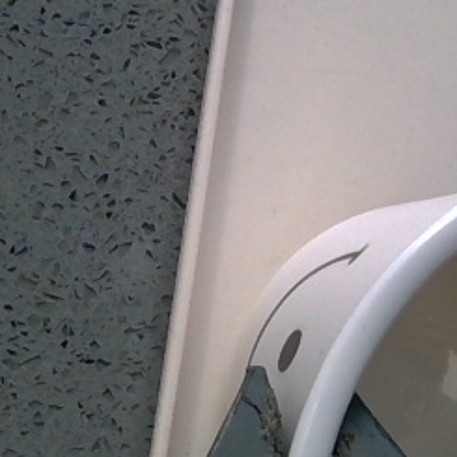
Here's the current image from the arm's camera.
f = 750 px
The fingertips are 2.6 inches off the countertop.
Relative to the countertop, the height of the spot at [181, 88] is 0.0 inches.
